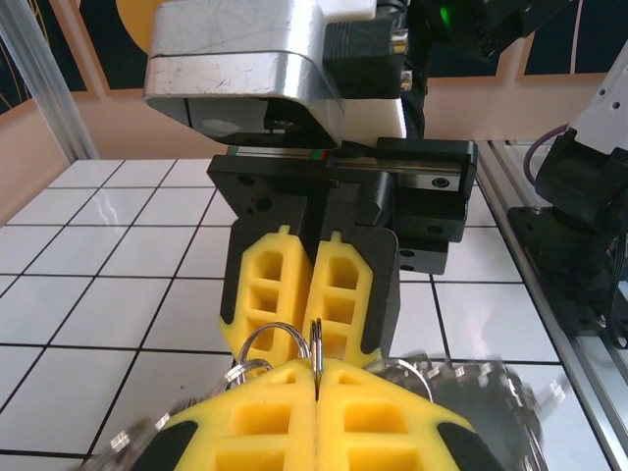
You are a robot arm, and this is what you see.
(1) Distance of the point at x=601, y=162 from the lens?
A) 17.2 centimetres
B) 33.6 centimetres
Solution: B
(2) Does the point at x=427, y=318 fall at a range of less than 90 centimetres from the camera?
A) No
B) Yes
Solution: B
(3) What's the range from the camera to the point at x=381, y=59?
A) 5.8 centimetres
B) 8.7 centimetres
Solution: B
